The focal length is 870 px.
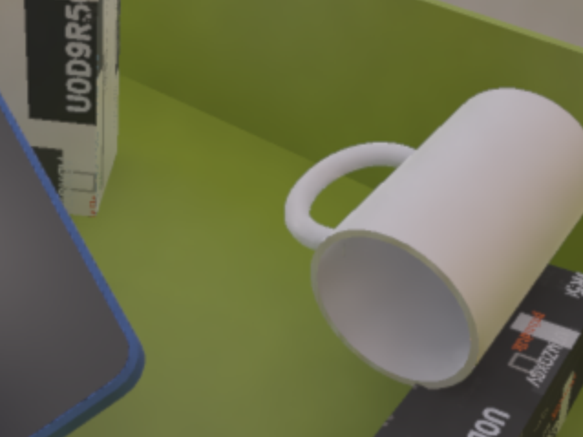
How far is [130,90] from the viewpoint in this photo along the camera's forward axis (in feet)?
1.847

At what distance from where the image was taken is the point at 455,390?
0.319 meters

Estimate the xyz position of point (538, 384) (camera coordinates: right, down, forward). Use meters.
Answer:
(0.088, 0.059, 0.321)

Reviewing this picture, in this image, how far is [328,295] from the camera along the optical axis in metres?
0.332

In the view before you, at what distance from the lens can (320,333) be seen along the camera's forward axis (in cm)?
40.0

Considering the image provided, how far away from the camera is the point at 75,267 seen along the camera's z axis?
259 mm

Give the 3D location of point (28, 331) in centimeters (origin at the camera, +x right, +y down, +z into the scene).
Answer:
(-7.5, 3.2, 25.0)

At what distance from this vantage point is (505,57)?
0.423 metres

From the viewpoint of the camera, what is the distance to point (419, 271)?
1.196 feet

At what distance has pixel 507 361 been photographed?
333 millimetres

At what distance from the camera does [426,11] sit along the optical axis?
43.5cm
